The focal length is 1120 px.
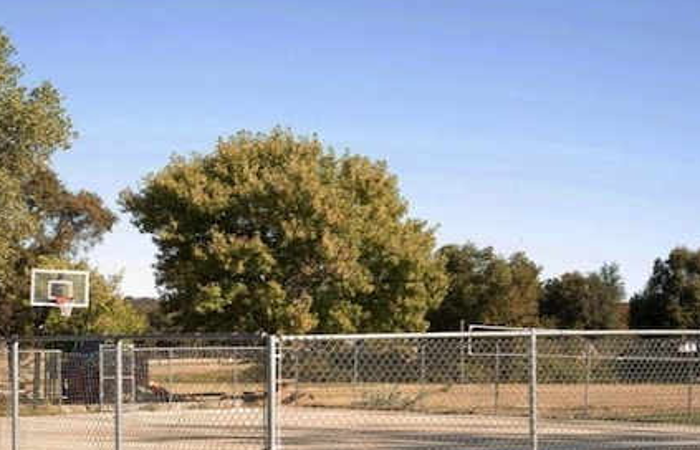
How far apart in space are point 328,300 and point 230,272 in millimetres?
3927

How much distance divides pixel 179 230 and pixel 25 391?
35.9 feet

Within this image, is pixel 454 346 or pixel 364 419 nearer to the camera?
pixel 364 419

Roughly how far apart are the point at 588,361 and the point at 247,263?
753 inches

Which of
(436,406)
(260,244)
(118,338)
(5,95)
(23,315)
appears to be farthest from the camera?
(23,315)

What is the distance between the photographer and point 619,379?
3382 centimetres

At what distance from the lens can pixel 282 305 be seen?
137 ft

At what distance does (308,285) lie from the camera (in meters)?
43.4

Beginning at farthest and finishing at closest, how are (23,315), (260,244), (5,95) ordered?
(23,315) > (260,244) > (5,95)

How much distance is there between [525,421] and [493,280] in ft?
150

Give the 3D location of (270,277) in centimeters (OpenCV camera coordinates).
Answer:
(-299, 197, 4253)

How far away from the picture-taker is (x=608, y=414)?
27559 millimetres

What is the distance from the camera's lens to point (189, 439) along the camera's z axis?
2204cm

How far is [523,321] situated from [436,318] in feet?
20.3

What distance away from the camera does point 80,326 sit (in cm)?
5457

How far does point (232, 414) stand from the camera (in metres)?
26.6

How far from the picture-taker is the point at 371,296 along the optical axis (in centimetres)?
4518

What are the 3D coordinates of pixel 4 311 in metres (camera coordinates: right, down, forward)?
(-18.25, 4.61, 60.44)

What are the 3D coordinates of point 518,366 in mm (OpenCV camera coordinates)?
(5143, 4314, 33896)

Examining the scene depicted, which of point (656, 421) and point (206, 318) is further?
point (206, 318)

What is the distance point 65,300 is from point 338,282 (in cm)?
1043

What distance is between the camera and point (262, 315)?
137 ft

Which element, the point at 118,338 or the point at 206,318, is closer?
the point at 118,338
